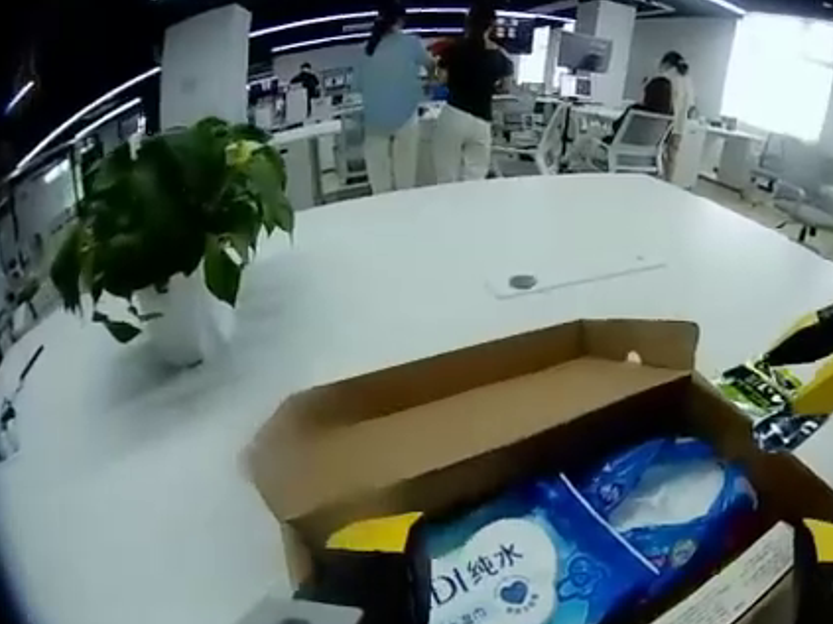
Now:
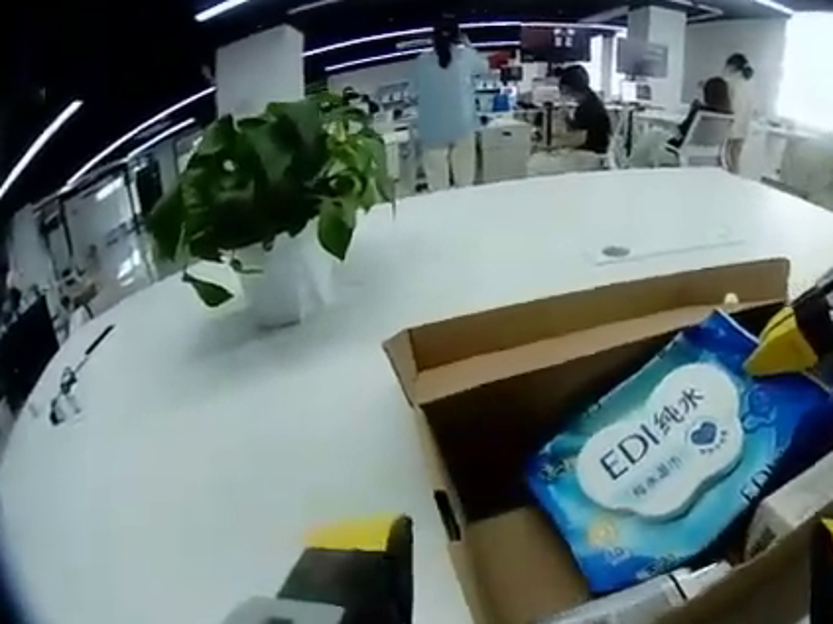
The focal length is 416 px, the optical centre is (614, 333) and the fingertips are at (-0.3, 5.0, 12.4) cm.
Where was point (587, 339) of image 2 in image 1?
[472, 408]
